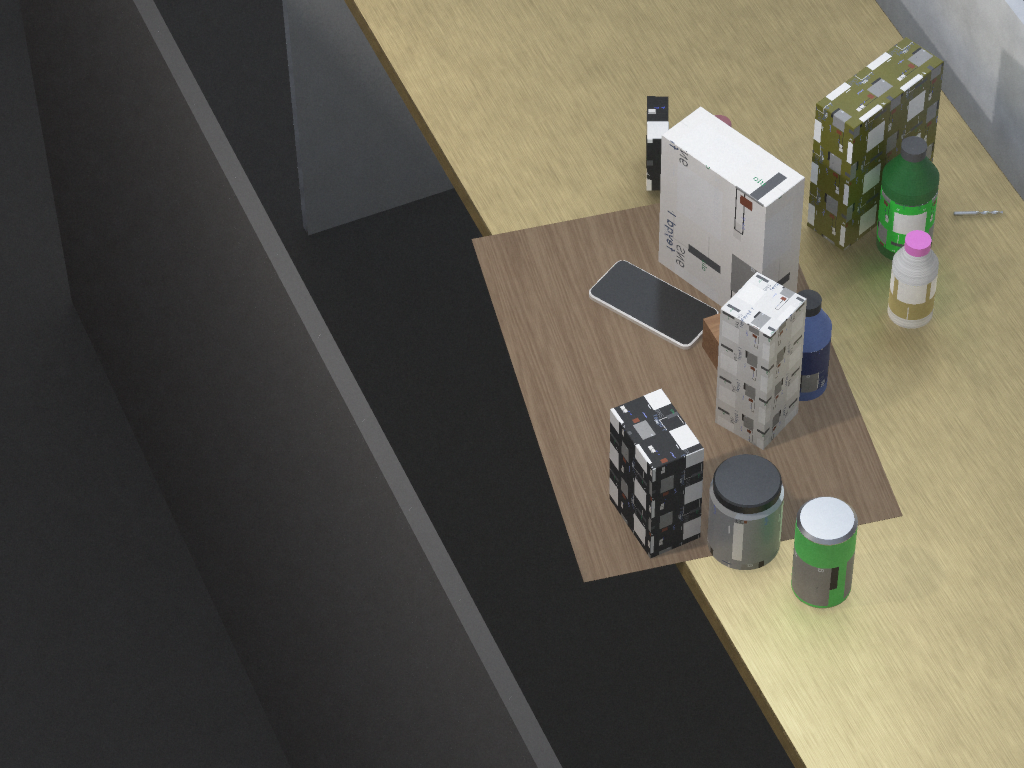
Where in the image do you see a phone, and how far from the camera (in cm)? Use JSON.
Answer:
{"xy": [652, 304], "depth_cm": 393.0}

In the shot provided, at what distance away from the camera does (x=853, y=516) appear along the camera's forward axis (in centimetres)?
357.7

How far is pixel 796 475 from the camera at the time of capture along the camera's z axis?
3.771 metres

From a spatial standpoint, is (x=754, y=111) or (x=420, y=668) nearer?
(x=420, y=668)

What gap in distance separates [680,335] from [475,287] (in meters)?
1.019

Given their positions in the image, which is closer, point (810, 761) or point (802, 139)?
point (810, 761)

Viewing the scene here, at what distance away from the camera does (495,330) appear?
482.8 centimetres

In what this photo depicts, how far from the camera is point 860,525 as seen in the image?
3.724 m

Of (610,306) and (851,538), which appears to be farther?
(610,306)

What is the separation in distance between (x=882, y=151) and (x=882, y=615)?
1.947 feet

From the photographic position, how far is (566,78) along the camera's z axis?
164.94 inches

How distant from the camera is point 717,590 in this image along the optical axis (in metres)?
3.668

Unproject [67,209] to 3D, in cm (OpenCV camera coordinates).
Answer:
(-61.5, -24.1, 462.0)

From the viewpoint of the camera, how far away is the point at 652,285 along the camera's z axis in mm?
3950

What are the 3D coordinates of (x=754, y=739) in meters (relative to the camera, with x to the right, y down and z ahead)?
(0.317, 0.464, 4.361)

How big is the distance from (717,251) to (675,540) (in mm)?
377

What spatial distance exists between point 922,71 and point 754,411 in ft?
1.527

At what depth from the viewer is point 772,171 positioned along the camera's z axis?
3.780 m
